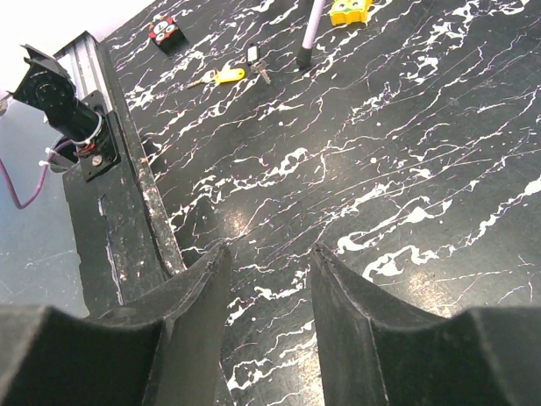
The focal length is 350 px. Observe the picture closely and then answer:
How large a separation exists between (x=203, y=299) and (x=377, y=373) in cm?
5.0

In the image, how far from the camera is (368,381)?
2.38 inches

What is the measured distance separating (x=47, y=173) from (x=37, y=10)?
13.90 inches

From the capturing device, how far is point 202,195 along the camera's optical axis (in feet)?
1.501

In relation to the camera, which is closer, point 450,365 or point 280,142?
point 450,365

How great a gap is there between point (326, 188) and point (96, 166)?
0.381 meters

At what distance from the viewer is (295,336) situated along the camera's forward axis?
341 mm

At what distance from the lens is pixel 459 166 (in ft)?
1.147

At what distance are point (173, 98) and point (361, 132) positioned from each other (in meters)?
0.320

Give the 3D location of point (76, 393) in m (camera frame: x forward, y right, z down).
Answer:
(0.040, -0.023, 0.023)

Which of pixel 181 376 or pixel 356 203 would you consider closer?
pixel 181 376

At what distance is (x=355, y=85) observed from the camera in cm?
43.9

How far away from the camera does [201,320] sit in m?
0.089

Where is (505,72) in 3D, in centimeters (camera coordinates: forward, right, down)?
(37.2, 25.9, -14.4)

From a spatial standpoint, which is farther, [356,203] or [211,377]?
[356,203]

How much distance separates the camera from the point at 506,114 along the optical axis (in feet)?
1.160

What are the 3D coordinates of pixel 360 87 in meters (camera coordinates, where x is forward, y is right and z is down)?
(0.435, 0.115, -0.147)

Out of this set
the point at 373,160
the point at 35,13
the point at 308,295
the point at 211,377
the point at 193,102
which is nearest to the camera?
the point at 211,377

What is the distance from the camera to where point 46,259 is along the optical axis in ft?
1.706

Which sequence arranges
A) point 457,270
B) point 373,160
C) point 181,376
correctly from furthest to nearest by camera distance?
point 373,160, point 457,270, point 181,376

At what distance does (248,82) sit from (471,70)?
29.1 cm

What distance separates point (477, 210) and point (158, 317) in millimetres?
341

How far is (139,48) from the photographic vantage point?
66.0 cm
